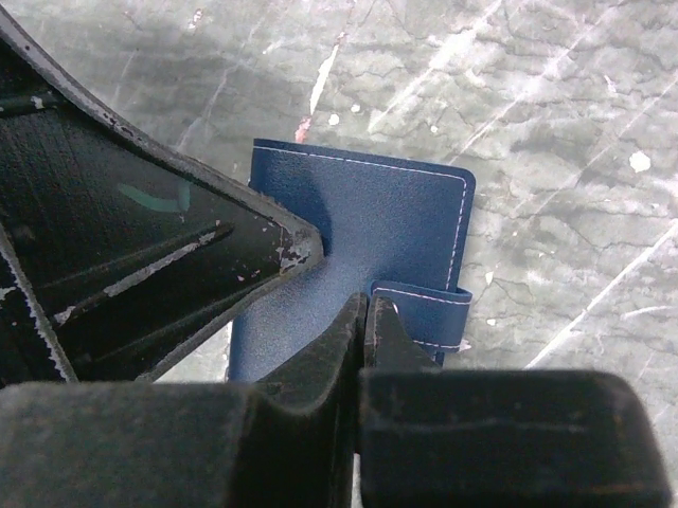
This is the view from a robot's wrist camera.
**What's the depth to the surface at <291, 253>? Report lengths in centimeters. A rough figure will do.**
14 cm

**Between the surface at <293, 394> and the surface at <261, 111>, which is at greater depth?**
the surface at <261, 111>

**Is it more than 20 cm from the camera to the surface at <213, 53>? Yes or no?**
no

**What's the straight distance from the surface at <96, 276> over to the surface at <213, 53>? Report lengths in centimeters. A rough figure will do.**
10 cm

